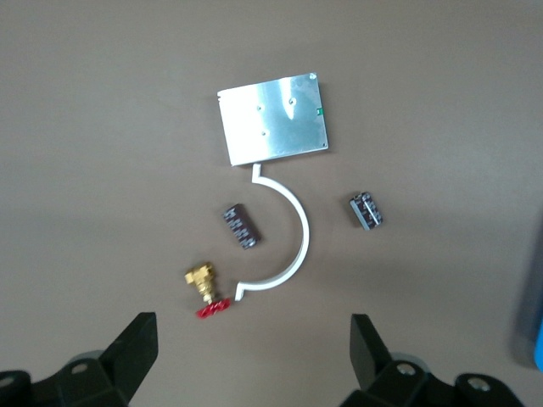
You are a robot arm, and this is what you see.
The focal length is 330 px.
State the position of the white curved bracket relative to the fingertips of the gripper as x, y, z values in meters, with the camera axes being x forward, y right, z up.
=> (0.306, 0.022, -0.038)
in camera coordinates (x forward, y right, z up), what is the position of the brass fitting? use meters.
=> (0.477, -0.107, -0.100)
